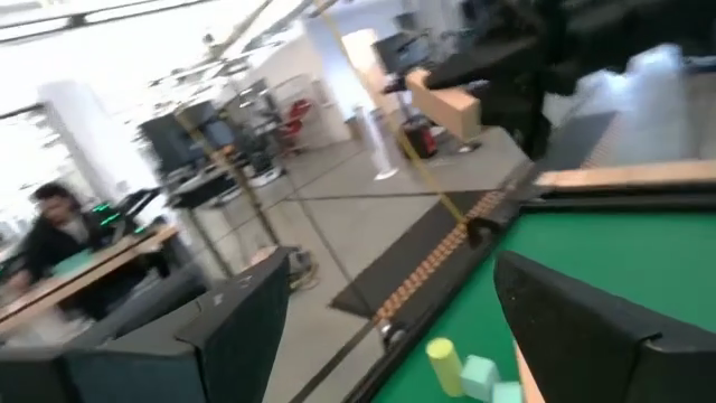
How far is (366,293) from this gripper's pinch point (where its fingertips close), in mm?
2294

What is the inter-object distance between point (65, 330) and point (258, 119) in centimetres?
369.4

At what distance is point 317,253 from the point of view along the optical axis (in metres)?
3.279

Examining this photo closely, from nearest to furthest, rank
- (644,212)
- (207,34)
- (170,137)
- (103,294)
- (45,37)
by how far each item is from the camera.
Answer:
(644,212) → (103,294) → (170,137) → (45,37) → (207,34)

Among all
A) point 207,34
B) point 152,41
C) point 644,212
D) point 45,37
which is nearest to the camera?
point 644,212

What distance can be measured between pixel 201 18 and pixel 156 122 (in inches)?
110.79

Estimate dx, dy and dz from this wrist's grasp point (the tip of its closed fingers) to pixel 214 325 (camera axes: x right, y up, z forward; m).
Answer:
(-0.035, -0.002, -0.047)

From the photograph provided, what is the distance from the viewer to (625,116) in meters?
3.075

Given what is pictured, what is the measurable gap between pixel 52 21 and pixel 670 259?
199.96 inches

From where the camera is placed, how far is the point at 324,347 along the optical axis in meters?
2.028

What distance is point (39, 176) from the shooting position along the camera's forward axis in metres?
3.214

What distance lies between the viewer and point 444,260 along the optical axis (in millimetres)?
2305

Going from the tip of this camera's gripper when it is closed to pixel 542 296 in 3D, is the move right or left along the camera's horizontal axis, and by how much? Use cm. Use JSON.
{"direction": "right", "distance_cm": 3.1}

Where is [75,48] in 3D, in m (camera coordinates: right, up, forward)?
(-2.995, 1.641, 3.759)

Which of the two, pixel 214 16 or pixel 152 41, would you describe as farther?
pixel 214 16

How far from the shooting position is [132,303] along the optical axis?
2.127 meters

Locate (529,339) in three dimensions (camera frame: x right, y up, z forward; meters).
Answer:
(0.041, -0.033, 0.088)

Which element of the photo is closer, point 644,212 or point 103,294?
point 644,212

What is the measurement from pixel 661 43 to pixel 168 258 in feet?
9.607

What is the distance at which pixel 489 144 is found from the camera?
4070 mm

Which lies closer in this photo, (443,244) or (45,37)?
(443,244)

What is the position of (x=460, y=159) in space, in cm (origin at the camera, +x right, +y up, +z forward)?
(110.8, 50.7, 403.6)

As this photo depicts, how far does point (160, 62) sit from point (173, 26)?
1.649 feet

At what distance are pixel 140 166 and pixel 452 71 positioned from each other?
4.324 meters

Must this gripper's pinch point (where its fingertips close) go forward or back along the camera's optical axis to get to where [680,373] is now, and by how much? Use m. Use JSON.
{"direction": "back", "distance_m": 0.059}

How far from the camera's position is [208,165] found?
2903 millimetres

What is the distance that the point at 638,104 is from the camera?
3.211 metres
